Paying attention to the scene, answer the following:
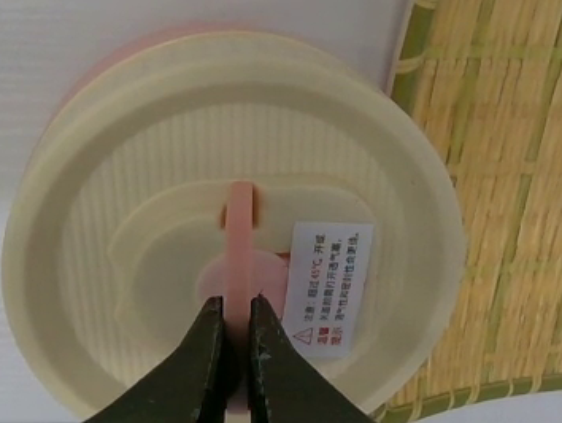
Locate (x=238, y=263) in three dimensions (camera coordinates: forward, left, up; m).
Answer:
(0.143, 0.010, -0.012)

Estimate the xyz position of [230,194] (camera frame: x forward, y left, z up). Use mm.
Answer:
(146, 12, 4)

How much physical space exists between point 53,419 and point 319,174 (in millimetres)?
156

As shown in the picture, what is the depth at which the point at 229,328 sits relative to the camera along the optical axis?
0.128 metres

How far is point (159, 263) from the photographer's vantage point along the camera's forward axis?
5.87 inches

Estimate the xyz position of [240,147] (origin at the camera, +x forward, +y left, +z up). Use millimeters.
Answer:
(144, 9, 15)

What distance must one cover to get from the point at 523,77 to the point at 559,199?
0.184 feet

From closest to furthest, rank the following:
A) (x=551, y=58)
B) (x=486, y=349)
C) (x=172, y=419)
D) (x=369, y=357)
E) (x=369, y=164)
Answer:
1. (x=172, y=419)
2. (x=369, y=164)
3. (x=369, y=357)
4. (x=551, y=58)
5. (x=486, y=349)

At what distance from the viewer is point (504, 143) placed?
0.231 m

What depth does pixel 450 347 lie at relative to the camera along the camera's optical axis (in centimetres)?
25.7

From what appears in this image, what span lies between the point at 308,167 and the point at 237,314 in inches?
1.53

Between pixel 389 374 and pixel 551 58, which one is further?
pixel 551 58

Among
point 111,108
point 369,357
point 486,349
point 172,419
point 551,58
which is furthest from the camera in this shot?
point 486,349

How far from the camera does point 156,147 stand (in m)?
0.140

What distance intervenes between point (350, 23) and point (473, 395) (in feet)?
0.541

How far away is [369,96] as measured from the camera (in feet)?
0.462

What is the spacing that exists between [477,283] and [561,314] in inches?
1.95

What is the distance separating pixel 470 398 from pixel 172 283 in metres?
0.170

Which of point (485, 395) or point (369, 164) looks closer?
point (369, 164)

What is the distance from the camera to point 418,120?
0.703 ft

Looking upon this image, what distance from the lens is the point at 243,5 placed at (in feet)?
0.639

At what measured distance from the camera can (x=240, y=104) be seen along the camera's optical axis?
0.139 m

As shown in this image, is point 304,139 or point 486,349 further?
point 486,349
